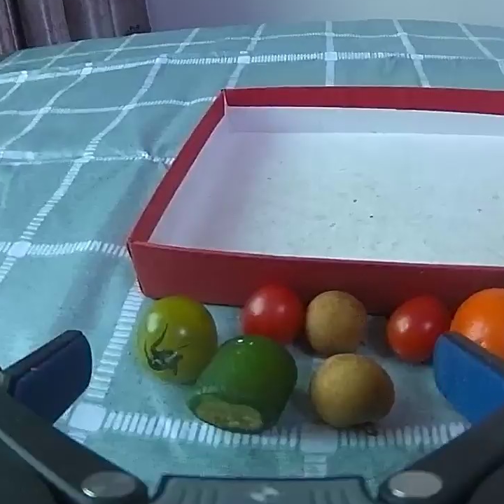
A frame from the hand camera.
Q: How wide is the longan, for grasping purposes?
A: 1.2 inches
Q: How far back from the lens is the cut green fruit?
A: 6.8 inches
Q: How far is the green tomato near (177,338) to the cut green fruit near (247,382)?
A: 1.3 inches
